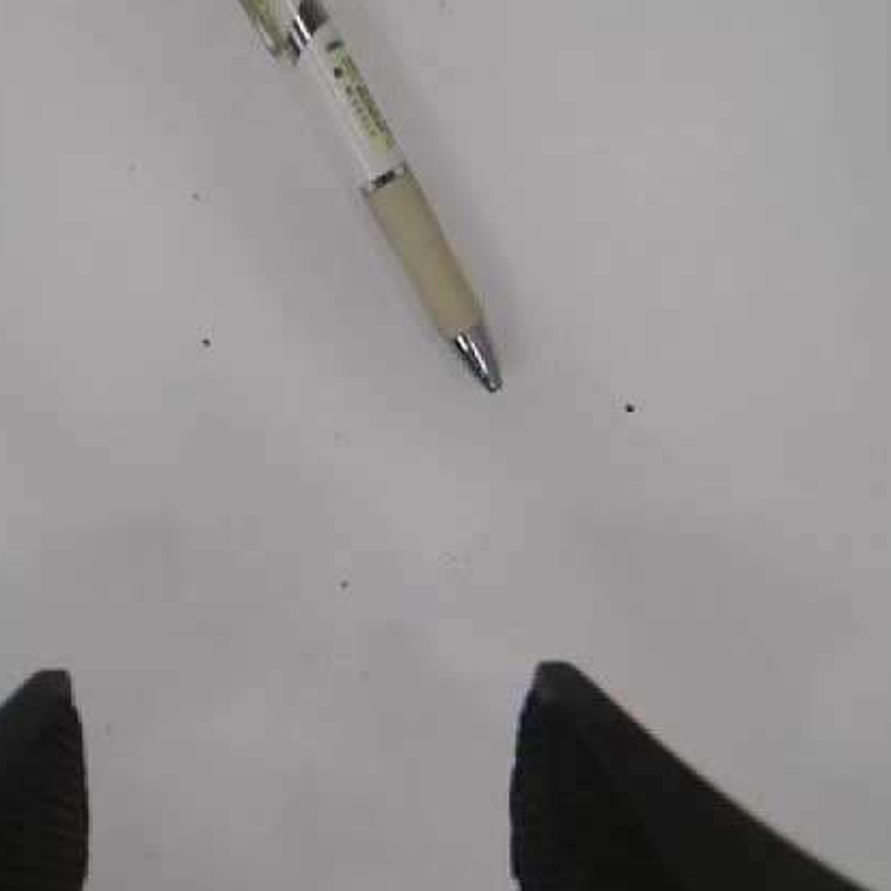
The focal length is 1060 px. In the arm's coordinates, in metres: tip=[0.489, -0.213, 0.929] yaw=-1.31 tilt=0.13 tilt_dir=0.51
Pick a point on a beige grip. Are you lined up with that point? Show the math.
Beige grip: at (408, 218)
Where the gripper would land: (302, 415)
Error right in the image ≈ 0.023 m
Error up in the image ≈ 0.046 m
Image right, in the arm's axes = (cos(yaw), sin(yaw)) = (cos(-1.31), sin(-1.31)) = (0.258, -0.966)
Image up, in the arm's axes = (-sin(yaw), cos(yaw)) = (0.966, 0.258)
Move = error right × image right + error up × image up = 0.023 × (0.258, -0.966) + 0.046 × (0.966, 0.258) = (0.050, -0.010) m
New position = tip + move = (0.489, -0.213) + (0.050, -0.010) = (0.539, -0.223) m
Length of the move = √(0.050² + (-0.010)²) = 0.051 m
Lined up (within 0.02 m)? 0.051 ≥ 0.02, so no
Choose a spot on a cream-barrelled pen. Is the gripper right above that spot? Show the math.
Cream-barrelled pen: at (296, 29)
Where the gripper would land: (302, 415)
Error right in the image ≈ -0.001 m
Error up in the image ≈ 0.084 m
Image right, in the arm's axes = (cos(yaw), sin(yaw)) = (cos(-1.31), sin(-1.31)) = (0.258, -0.966)
Image up, in the arm's axes = (-sin(yaw), cos(yaw)) = (0.966, 0.258)
Move = error right × image right + error up × image up = -0.001 × (0.258, -0.966) + 0.084 × (0.966, 0.258) = (0.081, 0.023) m
New position = tip + move = (0.489, -0.213) + (0.081, 0.023) = (0.570, -0.190) m
Length of the move = √(0.081² + 0.023²) = 0.084 m
Lined up (within 0.02 m)? 0.084 ≥ 0.02, so no
